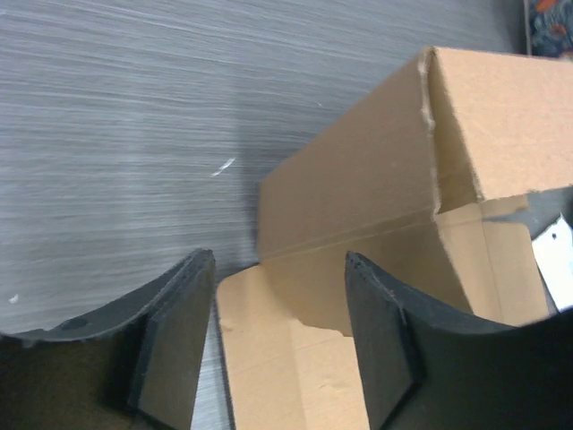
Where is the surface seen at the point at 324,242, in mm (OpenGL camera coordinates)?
(20, -13, -186)

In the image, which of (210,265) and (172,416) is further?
(210,265)

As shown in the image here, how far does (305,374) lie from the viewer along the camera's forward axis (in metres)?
0.272

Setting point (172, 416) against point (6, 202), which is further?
point (6, 202)

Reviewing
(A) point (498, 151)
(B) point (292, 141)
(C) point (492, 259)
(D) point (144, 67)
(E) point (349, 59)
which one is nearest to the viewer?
(A) point (498, 151)

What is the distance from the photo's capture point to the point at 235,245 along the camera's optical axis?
0.268m

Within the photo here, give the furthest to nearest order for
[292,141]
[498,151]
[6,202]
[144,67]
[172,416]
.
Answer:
1. [292,141]
2. [144,67]
3. [6,202]
4. [498,151]
5. [172,416]

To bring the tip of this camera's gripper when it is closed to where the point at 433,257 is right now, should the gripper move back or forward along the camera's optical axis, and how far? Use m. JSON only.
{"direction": "back", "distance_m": 0.019}

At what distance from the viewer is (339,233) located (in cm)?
17.2

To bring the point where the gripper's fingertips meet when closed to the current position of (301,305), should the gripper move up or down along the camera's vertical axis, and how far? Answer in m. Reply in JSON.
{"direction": "down", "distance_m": 0.045}

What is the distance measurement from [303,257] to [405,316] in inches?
5.25

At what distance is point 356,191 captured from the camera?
0.162 m

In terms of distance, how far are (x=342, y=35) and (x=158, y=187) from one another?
9.33 inches

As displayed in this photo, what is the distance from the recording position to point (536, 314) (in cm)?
40.1

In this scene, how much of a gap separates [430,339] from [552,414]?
0.024 meters

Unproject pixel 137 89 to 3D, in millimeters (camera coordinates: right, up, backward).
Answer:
(-110, 94, -257)

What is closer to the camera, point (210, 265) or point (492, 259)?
point (210, 265)

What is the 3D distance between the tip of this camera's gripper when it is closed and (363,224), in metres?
0.040

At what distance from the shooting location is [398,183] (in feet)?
0.451

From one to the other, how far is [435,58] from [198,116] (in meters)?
0.192

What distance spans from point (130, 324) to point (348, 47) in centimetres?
34.8

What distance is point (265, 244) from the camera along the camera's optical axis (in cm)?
26.2

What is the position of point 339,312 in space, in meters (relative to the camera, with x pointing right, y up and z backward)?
(0.032, -0.058, -0.213)

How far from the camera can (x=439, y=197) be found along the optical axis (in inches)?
4.81

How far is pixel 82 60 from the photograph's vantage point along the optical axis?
244 mm

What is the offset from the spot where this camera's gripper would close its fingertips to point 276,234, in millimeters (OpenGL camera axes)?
(-4, 6, -94)

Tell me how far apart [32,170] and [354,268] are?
0.215 m
